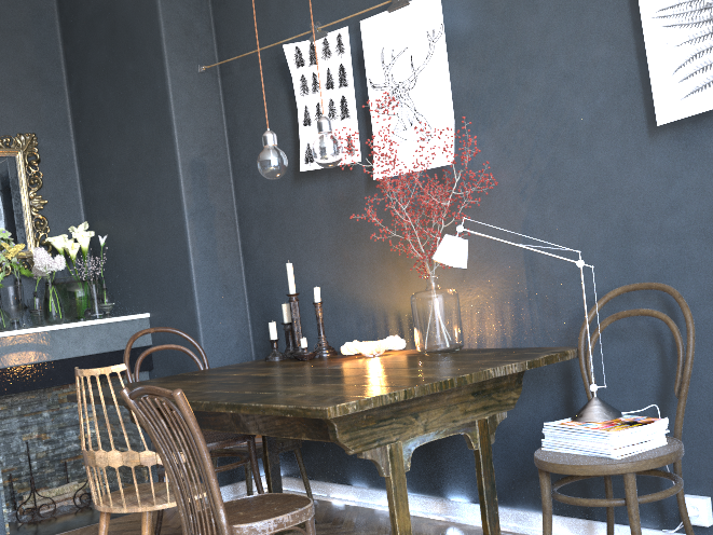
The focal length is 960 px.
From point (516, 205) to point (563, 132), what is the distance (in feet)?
1.09

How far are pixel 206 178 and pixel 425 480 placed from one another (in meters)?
1.88

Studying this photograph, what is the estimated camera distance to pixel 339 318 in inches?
171

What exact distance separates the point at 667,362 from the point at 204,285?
244cm

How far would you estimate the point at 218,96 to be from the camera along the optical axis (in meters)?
4.90

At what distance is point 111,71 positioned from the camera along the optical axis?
514 cm

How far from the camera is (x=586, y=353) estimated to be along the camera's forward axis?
10.1ft

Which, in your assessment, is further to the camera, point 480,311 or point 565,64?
point 480,311

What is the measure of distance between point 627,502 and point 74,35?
4125 mm

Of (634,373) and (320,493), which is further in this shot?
(320,493)

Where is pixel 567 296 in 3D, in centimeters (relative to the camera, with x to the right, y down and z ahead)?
(75, 10, 337)

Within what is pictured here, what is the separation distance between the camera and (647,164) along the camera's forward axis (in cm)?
309

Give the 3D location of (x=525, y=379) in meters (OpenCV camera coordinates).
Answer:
(0.63, 0.42, 3.55)

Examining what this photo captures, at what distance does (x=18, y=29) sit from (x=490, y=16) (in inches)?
119

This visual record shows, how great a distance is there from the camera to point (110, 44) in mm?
5123

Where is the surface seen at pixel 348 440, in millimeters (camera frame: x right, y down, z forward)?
(-21, 493, 2703)

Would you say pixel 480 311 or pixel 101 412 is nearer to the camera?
pixel 480 311

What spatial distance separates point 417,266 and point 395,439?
1.24 meters

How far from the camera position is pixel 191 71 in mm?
4810

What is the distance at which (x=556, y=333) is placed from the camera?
3425 millimetres

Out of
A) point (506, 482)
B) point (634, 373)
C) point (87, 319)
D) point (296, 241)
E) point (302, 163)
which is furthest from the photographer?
point (87, 319)

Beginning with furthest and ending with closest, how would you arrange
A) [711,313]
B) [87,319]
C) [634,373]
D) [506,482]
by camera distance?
[87,319] > [506,482] > [634,373] > [711,313]

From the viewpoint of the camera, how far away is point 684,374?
283 centimetres
